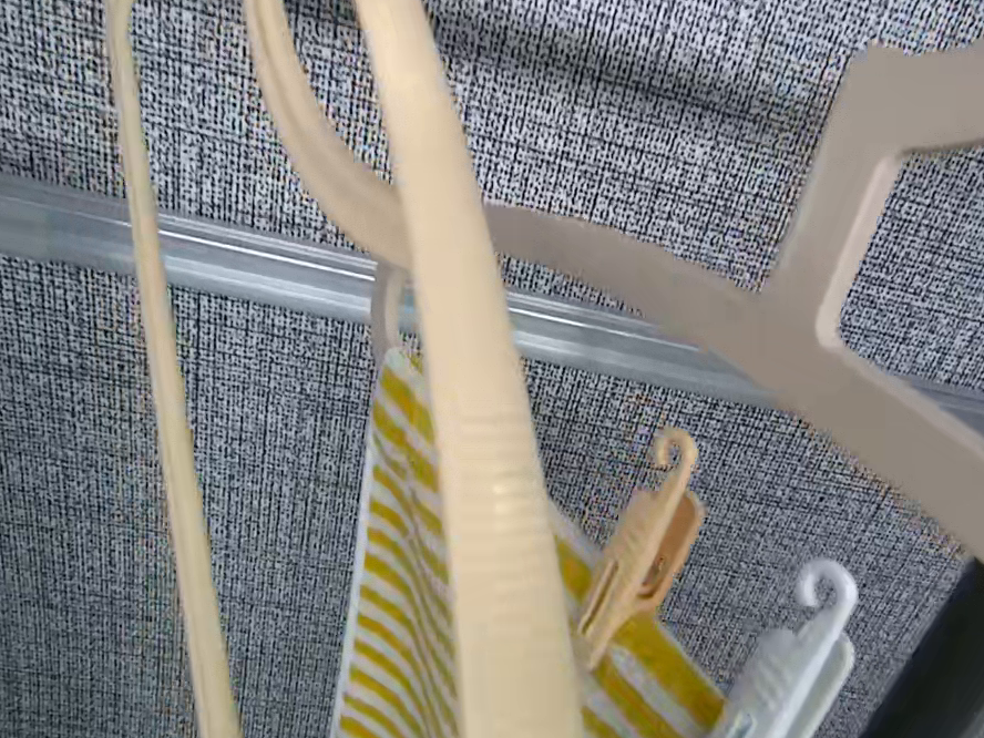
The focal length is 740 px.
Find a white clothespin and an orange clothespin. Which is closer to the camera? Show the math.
White clothespin: at (768, 711), depth ≈ 16.9 cm
Orange clothespin: at (638, 563), depth ≈ 20.8 cm
Comparison: 16.9 < 20.8
Closer to the camera: white clothespin
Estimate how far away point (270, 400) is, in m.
0.498
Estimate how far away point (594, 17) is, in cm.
40.0
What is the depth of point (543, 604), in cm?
8.0
